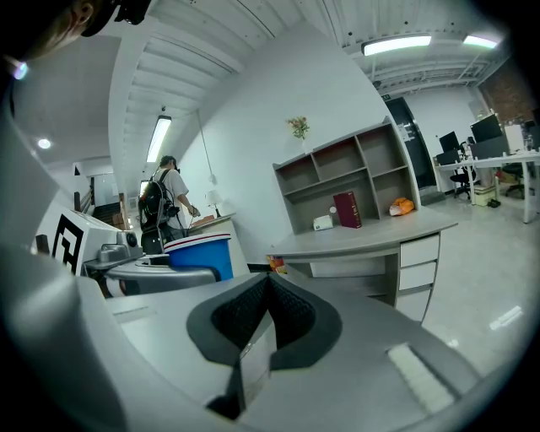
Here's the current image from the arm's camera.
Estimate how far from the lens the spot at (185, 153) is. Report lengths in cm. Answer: 202.0
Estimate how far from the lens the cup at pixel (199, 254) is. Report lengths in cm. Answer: 10.6
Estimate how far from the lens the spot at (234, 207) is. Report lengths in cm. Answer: 154.4
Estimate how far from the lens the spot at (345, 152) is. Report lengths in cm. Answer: 79.9
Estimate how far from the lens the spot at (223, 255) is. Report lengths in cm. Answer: 11.8
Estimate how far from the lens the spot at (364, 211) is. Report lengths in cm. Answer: 81.3
